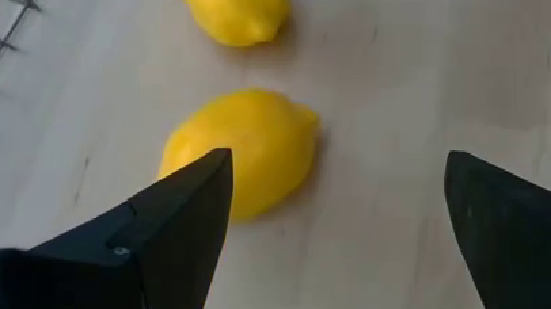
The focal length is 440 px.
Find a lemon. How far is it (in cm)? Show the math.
Pixel: (251, 121)
Endpoints: (190, 117), (302, 182)
Apparent span = √((302 - 190)² + (182 - 117)²) = 129 px
True span ≈ 5.2 cm
Distance from the camera = focal length × true span / apparent span = 440 × 5.2 / 129 = 17.7 cm
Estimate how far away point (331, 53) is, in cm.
21.7
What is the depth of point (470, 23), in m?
0.214
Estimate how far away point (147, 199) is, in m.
0.077
